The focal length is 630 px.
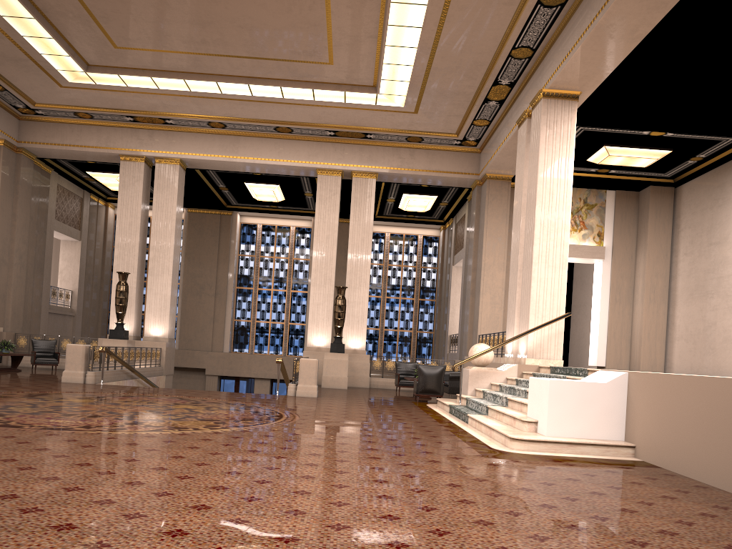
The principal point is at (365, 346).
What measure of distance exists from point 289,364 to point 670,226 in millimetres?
14204

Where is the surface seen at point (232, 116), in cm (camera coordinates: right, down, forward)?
(-370, -637, 1746)

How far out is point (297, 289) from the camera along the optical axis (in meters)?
25.9

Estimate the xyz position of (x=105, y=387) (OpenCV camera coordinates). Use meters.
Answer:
(-5.19, 0.80, 12.54)

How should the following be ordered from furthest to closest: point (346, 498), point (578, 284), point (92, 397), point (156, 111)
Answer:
1. point (578, 284)
2. point (156, 111)
3. point (92, 397)
4. point (346, 498)

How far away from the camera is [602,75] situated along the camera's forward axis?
37.9 ft

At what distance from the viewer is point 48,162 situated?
20066mm

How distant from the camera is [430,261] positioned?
26082 mm

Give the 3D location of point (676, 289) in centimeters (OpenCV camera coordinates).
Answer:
(882, -164, 1789)

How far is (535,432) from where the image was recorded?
766 centimetres

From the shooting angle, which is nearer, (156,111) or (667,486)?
(667,486)

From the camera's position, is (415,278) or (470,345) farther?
(415,278)

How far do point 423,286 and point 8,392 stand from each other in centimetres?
1811

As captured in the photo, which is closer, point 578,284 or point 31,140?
point 31,140

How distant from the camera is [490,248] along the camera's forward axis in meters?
18.0

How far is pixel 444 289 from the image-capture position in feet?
81.5

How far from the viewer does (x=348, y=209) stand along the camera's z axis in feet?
77.2

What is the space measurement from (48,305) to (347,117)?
38.7 ft

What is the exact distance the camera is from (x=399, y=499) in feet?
14.1

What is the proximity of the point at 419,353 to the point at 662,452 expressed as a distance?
771 inches

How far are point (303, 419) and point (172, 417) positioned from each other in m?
1.78

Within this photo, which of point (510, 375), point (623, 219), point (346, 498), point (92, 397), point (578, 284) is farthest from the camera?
point (578, 284)

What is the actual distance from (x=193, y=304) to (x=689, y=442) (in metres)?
21.7
